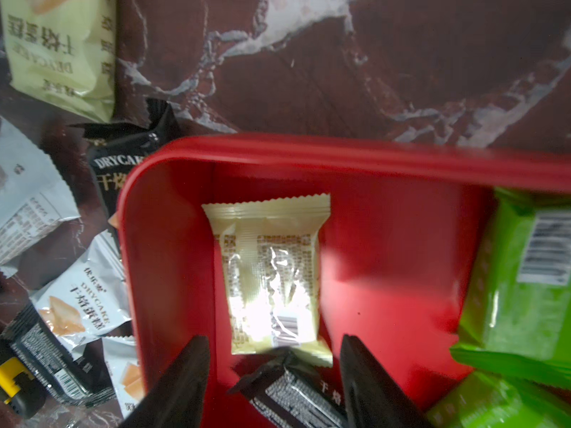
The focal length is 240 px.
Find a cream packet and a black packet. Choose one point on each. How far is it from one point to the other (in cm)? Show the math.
Cream packet: pixel (269, 274), depth ≈ 10.9 cm
Black packet: pixel (292, 393), depth ≈ 12.8 cm
Gap in the image plane ≈ 6.5 cm
Depth gap = 12.8 − 10.9 = 1.9 cm
Straight-line distance = √(gap in the image plane² + depth gap²) = √(6.5² + 1.9²) = 6.8 cm
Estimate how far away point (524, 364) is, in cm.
9.8
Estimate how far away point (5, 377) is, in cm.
19.0
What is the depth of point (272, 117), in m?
0.105
